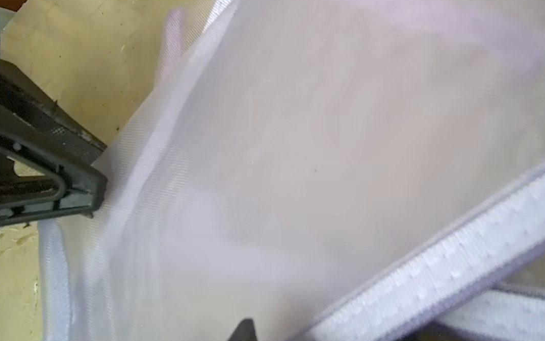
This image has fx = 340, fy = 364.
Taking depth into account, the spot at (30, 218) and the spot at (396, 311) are 5.8 inches apart.
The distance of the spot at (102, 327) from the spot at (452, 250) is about 5.8 inches.
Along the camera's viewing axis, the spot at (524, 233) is 3.0 inches out.
